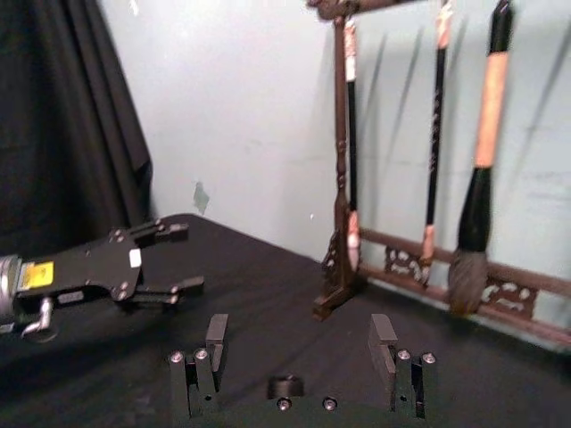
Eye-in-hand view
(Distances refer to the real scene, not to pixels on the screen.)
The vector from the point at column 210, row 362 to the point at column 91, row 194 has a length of 35.3 inches.
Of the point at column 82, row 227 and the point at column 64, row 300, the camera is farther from the point at column 82, row 227.
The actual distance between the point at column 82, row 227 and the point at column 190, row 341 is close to 25.6 inches.
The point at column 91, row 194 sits 35.2 inches from the camera.
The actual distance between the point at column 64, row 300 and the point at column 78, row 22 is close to 30.4 inches.
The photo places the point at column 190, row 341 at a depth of 16.1 inches.
